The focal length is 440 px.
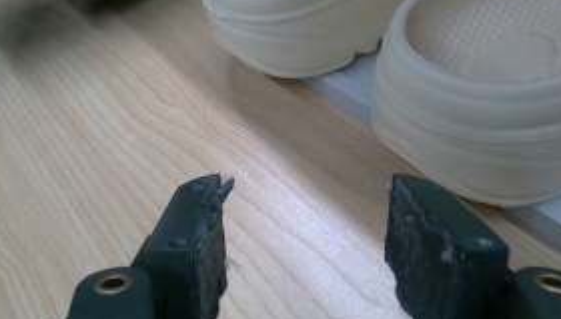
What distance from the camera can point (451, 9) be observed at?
0.577 ft

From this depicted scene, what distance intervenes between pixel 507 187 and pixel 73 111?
0.24m

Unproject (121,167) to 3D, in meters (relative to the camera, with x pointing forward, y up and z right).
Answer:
(0.226, -0.004, -0.084)

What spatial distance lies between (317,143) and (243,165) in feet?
0.12

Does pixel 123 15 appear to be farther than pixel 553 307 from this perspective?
Yes

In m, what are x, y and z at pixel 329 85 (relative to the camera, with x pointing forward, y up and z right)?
(0.224, 0.037, 0.025)

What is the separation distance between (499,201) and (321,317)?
0.253 ft

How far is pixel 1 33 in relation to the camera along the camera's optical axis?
336mm

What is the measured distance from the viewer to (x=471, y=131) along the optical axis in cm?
13.7

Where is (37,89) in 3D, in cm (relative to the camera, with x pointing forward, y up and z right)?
(28.2, 4.6, -15.9)

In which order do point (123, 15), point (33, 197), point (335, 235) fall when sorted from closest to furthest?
point (335, 235) < point (33, 197) < point (123, 15)

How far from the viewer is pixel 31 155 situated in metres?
0.24

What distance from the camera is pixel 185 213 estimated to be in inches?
3.40

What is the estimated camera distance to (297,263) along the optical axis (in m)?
0.18

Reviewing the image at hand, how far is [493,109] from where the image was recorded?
131 millimetres

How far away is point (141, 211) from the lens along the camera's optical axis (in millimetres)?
206

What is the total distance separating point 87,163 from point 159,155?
42mm

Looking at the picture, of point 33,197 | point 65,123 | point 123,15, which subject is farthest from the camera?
point 123,15

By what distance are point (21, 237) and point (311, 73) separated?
0.17 metres

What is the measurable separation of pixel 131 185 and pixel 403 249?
159 millimetres

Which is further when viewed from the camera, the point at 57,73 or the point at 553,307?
the point at 57,73

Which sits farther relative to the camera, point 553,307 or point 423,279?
point 423,279

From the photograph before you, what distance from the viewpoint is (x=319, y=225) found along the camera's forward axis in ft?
0.61
